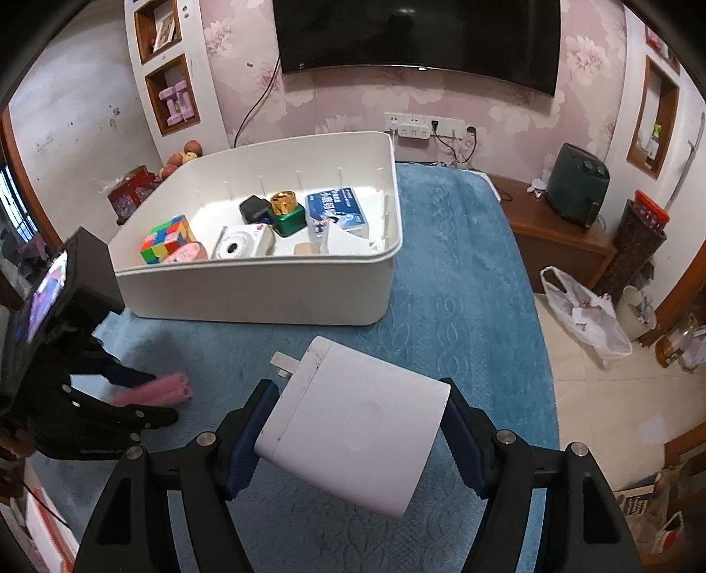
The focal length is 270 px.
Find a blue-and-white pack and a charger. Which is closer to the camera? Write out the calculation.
Blue-and-white pack: pixel (336, 207), depth ≈ 26.9 cm
Charger: pixel (353, 419), depth ≈ 8.3 cm
Compare the depths: 8.3 < 26.9
Closer to the camera: charger
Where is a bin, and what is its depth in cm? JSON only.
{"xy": [265, 291], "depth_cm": 18.1}
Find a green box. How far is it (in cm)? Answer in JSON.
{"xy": [289, 221], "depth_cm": 28.6}
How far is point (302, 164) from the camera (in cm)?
32.5
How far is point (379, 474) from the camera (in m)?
0.073
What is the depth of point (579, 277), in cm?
87.1
